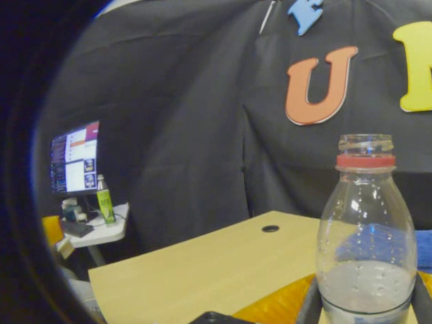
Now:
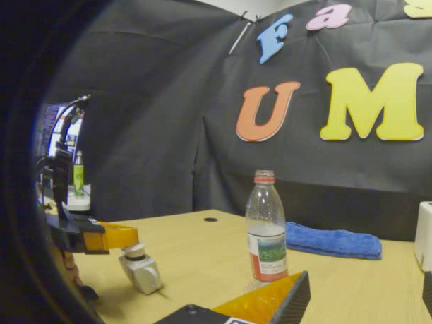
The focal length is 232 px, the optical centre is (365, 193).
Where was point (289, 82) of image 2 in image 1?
[343, 48]
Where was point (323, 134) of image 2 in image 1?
[405, 104]
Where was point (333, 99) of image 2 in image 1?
[410, 60]
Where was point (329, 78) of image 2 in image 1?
[397, 35]
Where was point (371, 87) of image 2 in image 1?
out of view
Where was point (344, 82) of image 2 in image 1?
[420, 39]
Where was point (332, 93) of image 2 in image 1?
[406, 53]
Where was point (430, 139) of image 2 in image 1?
out of view
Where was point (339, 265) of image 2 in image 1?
out of view
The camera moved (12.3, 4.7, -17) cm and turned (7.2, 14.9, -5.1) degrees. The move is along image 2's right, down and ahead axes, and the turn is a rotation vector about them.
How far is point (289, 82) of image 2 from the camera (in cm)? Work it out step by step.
Same point in image 1: (343, 48)
Lens distortion: too large to triangulate
Depth ≈ 84.4 cm
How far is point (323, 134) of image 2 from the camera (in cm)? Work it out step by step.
Same point in image 1: (405, 104)
Lens distortion: too large to triangulate
Depth ≈ 78.5 cm
